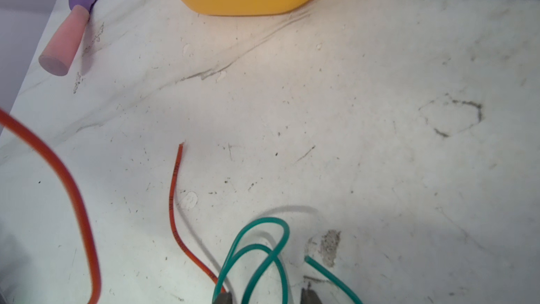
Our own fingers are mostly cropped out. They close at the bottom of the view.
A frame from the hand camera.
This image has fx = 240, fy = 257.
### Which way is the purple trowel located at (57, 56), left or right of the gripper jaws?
Left

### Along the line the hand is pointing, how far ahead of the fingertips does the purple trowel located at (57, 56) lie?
0.220 m

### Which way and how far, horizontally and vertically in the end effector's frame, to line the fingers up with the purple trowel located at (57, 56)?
Left: 0.221 m; up: 0.074 m

